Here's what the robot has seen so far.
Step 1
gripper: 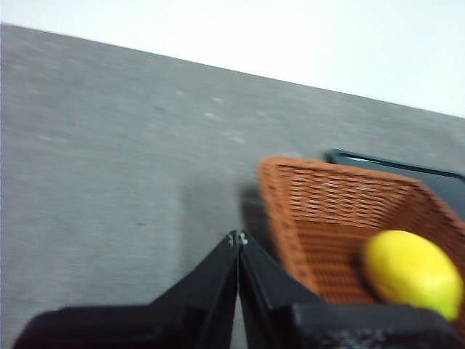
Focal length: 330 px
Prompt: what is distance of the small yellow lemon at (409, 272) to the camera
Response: Approximately 23.8 cm.

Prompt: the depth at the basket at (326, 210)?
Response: Approximately 34.0 cm.

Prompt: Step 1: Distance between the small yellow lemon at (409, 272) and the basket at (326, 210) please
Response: Approximately 11.1 cm.

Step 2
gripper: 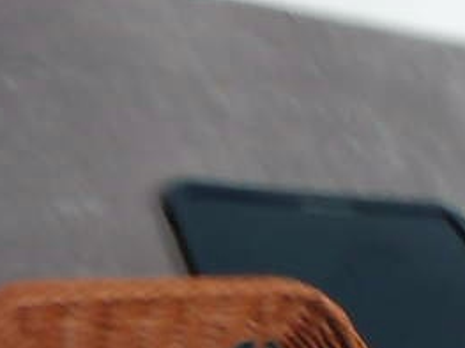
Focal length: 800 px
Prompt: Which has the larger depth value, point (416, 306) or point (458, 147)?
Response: Point (458, 147).

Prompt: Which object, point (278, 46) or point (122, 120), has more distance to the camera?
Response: Point (278, 46).

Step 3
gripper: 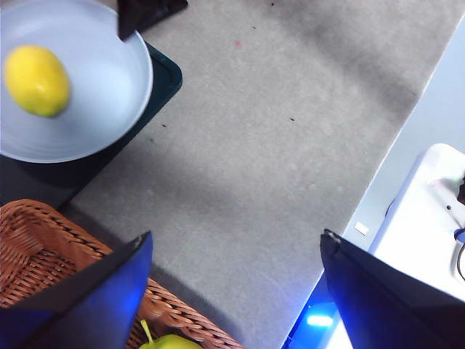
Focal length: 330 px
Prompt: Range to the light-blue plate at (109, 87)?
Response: Approximately 41.4 cm.

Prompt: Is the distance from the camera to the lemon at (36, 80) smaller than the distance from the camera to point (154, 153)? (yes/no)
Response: Yes.

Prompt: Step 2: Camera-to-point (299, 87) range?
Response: Approximately 75.8 cm.

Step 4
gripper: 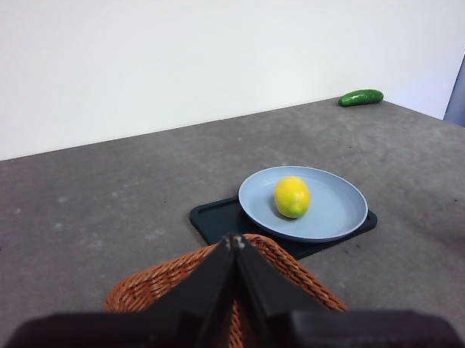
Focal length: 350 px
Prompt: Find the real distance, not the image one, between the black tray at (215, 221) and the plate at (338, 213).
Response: Approximately 20.0 cm.

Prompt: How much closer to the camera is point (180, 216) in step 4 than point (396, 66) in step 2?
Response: 33.9 cm.

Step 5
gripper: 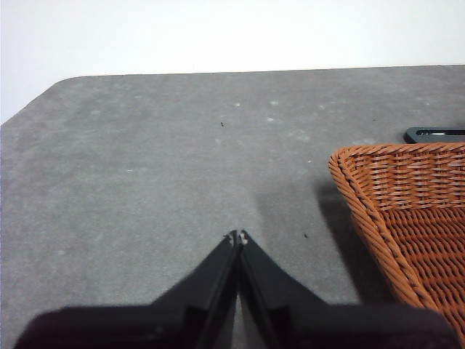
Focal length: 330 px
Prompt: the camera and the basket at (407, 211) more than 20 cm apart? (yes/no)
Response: Yes.

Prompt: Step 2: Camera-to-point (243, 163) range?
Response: Approximately 61.6 cm.

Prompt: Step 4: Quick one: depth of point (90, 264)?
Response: Approximately 45.5 cm.

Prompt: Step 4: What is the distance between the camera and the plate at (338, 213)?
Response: Approximately 56.1 cm.

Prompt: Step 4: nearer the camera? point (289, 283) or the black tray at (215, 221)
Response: Point (289, 283).

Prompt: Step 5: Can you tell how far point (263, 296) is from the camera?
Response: Approximately 8.2 cm.

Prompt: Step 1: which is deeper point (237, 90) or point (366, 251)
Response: Point (237, 90).

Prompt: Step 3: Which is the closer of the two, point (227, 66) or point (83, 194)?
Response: Point (83, 194).

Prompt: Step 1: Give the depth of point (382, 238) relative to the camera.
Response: Approximately 27.4 cm.

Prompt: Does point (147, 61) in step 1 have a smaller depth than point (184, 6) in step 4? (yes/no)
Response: Yes.

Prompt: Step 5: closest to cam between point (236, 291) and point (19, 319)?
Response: Point (236, 291).

